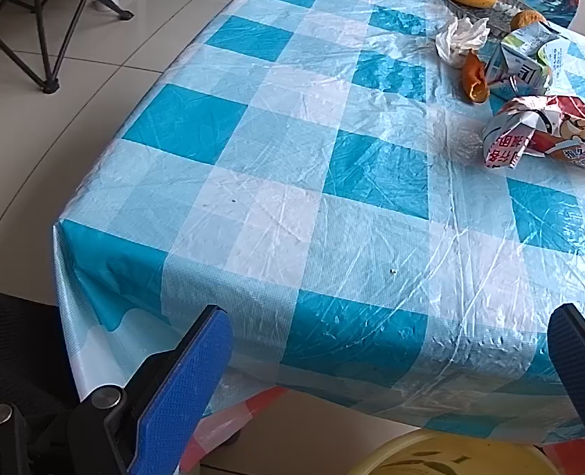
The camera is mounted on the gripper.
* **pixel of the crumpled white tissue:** (460,35)
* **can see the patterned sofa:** false
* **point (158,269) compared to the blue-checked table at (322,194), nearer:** point (158,269)
